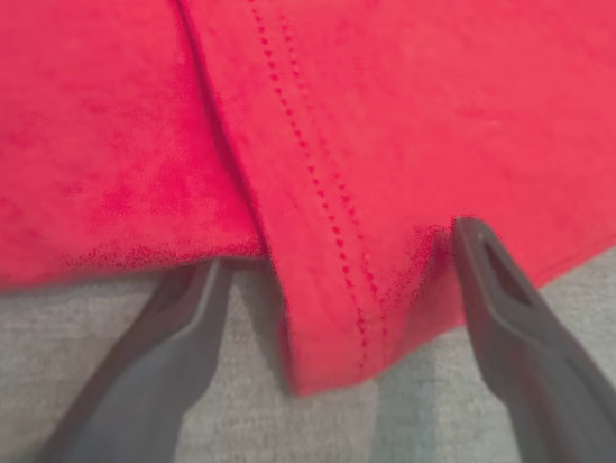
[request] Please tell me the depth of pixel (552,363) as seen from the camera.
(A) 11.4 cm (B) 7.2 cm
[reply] B
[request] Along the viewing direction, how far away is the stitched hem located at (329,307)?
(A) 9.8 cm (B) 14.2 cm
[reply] A
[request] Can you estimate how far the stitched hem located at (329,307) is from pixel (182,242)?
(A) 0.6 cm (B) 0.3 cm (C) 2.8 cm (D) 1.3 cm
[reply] C
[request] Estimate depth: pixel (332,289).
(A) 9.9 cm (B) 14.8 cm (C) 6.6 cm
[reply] A
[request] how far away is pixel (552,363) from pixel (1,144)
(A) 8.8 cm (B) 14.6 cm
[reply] A
